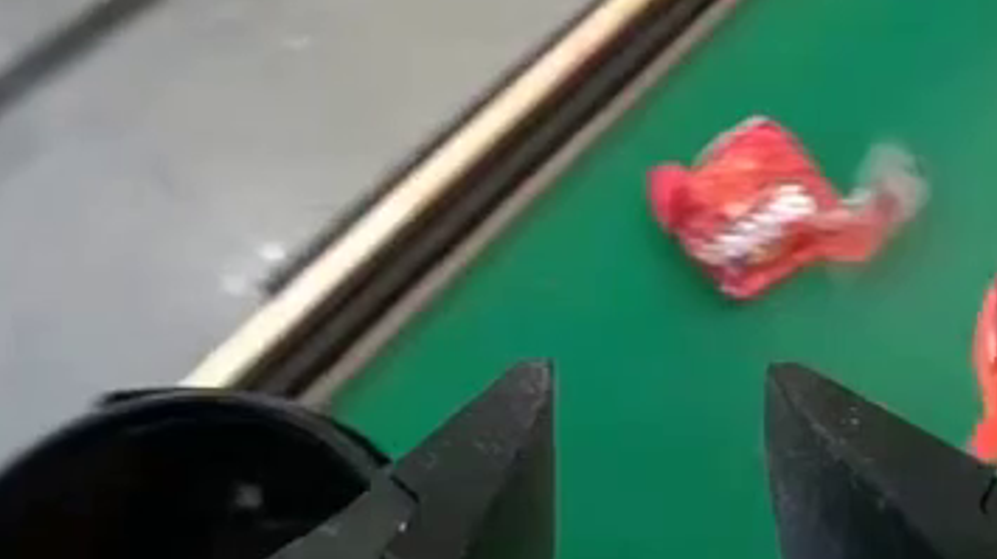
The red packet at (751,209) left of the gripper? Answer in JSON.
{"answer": false}

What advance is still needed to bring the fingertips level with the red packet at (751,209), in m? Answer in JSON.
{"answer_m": 0.281}

